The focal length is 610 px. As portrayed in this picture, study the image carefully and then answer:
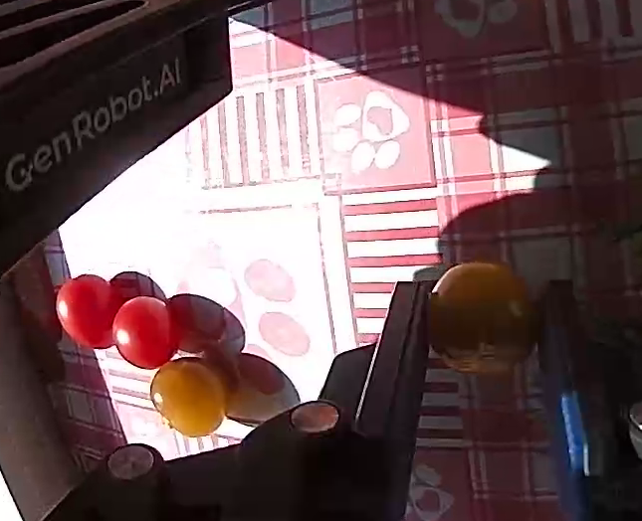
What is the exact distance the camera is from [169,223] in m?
0.180

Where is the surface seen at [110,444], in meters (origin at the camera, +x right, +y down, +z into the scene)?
(-0.081, 0.070, 0.215)

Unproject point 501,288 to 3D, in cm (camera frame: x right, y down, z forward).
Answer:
(3.3, 0.6, 11.2)

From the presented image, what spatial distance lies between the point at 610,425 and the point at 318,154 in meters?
0.099

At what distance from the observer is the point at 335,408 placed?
0.085 meters

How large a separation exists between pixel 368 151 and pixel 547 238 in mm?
47

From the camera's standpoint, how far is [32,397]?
8.91 inches

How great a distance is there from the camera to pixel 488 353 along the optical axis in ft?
0.369

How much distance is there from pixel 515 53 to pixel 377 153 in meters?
0.040

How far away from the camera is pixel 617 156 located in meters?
0.116

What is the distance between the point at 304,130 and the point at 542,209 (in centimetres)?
6.2

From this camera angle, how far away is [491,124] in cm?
12.8

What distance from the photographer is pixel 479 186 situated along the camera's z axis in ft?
0.433

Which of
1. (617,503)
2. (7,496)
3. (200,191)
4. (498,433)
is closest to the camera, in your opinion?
(617,503)

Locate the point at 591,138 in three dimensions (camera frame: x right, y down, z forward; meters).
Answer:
(0.057, -0.025, 0.118)

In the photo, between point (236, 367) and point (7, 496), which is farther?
point (7, 496)

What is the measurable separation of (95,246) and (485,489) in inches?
5.59

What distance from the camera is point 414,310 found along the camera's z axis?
0.108m

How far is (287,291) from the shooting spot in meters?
0.162

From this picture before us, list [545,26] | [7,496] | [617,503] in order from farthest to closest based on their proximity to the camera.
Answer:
[7,496] > [545,26] > [617,503]

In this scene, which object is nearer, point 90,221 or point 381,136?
point 381,136

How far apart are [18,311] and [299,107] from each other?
0.519 ft

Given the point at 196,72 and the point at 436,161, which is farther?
the point at 436,161
